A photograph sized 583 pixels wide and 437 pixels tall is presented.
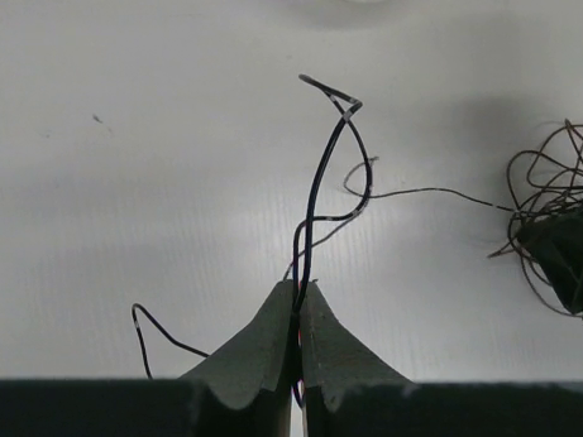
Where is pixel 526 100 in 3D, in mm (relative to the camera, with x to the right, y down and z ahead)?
(178, -89, 373)

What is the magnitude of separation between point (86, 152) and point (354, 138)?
181mm

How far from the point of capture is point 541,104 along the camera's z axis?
37.5 centimetres

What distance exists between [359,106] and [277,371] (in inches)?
11.68

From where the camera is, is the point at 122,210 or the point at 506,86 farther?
the point at 506,86

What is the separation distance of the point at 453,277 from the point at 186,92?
23.1 cm

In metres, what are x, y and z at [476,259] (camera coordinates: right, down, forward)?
(0.138, 0.031, 0.366)

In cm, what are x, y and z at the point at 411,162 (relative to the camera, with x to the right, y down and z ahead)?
(8.7, -4.0, 36.0)

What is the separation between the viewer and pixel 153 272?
33.3 cm

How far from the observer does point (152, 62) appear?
13.20 inches

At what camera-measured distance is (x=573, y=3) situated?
0.380 m

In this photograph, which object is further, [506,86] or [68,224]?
[506,86]

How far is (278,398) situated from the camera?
0.070 meters

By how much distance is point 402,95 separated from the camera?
35.9cm

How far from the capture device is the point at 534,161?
374mm

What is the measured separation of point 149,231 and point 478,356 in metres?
0.256

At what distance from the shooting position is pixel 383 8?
14.14 inches

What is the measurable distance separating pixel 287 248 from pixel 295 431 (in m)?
0.251

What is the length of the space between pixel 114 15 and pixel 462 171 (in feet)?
0.868

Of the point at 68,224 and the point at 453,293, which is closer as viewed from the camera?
the point at 68,224

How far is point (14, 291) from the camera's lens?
1.050 feet
